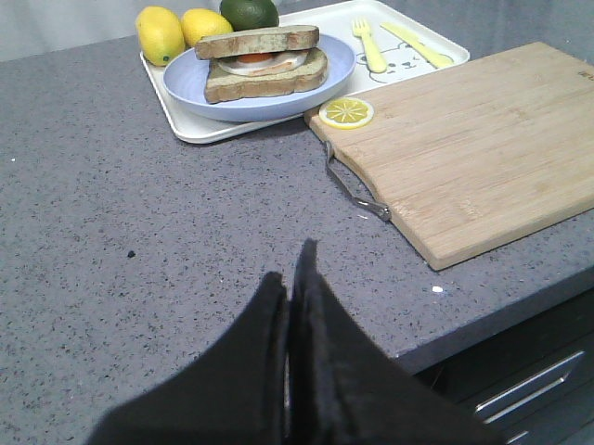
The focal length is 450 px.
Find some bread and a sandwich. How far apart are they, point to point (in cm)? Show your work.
Bread: at (224, 87), depth: about 50.4 cm
Sandwich: at (263, 62), depth: about 51.9 cm
Difference across the image: about 5.3 cm
Depth difference = 51.9 - 50.4 = 1.5 cm
Distance = sqrt(difference across the image^2 + depth difference^2) = sqrt(5.3^2 + 1.5^2) = 5.5 cm
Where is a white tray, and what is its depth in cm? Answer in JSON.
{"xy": [190, 127], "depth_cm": 50.3}
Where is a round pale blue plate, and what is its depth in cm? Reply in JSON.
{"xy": [187, 71], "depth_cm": 56.1}
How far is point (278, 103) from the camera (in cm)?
45.0
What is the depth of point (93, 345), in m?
0.313
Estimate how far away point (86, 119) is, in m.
0.537
